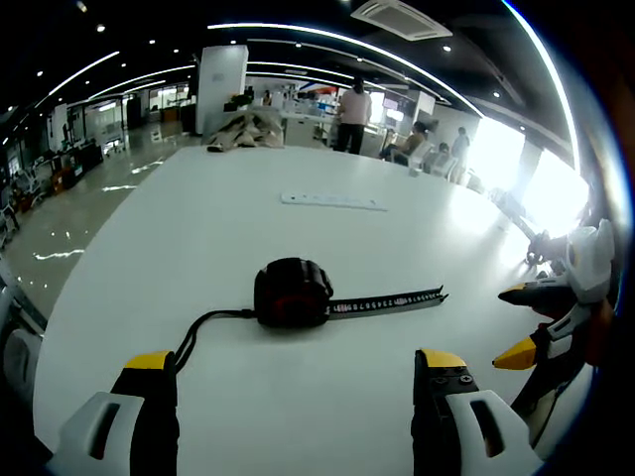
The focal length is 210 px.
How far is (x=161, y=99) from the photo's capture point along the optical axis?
357.3cm

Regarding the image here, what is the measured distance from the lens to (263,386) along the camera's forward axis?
0.622 feet

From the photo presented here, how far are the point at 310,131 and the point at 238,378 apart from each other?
3.312 meters

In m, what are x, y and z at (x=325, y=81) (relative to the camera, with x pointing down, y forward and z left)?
(-5.018, 4.731, -0.616)

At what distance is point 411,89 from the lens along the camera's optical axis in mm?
4299

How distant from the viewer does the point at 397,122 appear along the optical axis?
10.001 ft

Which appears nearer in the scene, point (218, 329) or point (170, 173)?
point (218, 329)

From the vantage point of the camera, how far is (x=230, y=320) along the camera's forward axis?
9.61 inches

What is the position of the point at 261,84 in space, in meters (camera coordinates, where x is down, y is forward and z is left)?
(-4.792, 4.576, 1.254)

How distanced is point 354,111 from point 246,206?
2.837 metres

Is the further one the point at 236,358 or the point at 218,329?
the point at 218,329

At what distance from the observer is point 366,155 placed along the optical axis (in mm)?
3113

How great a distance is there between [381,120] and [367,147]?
2.455 feet

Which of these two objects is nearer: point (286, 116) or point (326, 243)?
point (326, 243)

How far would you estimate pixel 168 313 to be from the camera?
228 mm

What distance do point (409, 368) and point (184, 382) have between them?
27.4 cm

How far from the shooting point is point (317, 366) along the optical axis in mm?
216

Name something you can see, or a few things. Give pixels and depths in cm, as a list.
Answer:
- case (292,293): 20.4 cm
